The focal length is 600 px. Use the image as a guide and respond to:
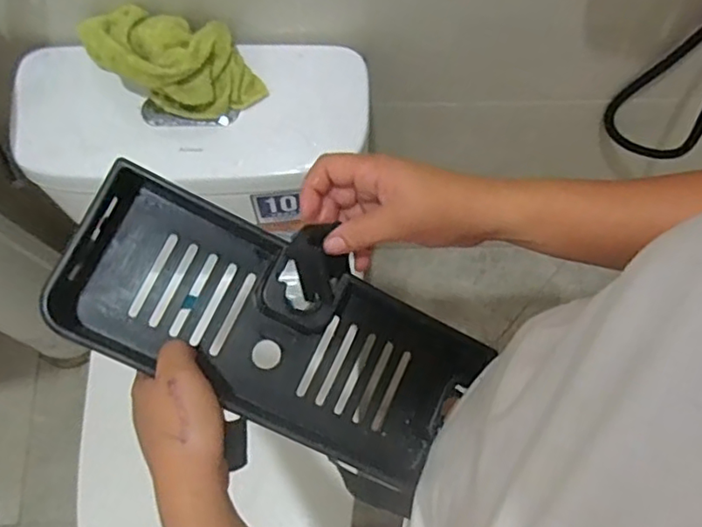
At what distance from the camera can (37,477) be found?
3.946 feet

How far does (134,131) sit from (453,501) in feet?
1.735

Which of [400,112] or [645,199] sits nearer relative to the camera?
[645,199]

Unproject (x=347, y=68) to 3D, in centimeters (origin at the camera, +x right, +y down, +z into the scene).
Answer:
(-0.4, -22.5, 69.7)

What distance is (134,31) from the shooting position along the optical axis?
613 mm

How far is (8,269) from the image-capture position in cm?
99.6

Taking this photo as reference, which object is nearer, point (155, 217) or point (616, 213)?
point (616, 213)

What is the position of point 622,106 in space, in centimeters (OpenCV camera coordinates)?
(38.6, -22.2, 85.8)

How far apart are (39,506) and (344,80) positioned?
40.76 inches

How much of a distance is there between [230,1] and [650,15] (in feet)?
1.580

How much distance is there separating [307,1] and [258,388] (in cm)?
46.6

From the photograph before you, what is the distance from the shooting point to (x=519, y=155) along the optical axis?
0.937 metres

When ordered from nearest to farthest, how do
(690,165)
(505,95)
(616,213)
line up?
(616,213) < (505,95) < (690,165)

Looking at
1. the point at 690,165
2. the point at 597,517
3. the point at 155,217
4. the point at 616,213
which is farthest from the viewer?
the point at 690,165

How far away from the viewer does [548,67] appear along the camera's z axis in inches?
31.08

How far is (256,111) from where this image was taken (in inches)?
26.69

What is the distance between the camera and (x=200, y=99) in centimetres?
64.3

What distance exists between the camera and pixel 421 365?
450 millimetres

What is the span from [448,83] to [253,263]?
49.5cm

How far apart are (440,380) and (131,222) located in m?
0.247

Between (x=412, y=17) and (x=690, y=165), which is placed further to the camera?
(x=690, y=165)

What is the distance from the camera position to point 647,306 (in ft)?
0.727

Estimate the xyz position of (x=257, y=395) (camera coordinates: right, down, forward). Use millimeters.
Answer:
(-65, 92, 420)
